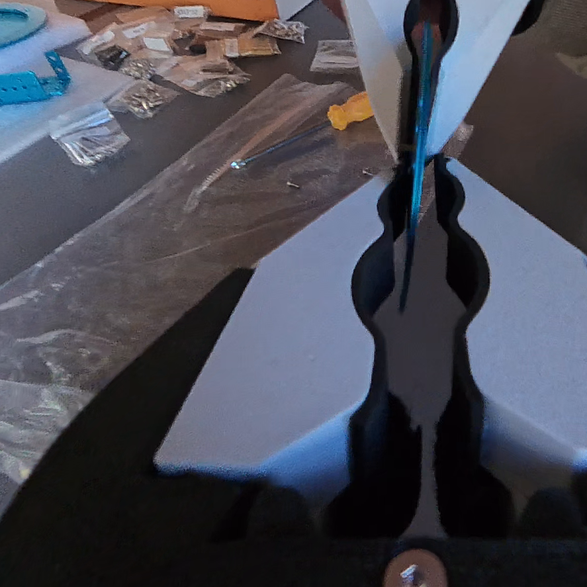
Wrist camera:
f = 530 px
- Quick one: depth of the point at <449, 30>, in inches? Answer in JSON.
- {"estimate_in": 5.3}
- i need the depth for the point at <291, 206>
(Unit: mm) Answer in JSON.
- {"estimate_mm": 326}
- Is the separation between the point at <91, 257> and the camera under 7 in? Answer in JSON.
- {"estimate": false}
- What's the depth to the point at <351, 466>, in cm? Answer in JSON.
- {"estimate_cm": 7.5}
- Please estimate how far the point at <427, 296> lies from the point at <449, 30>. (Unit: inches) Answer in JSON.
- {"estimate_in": 5.9}
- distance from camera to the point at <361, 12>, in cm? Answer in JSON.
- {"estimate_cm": 14.2}
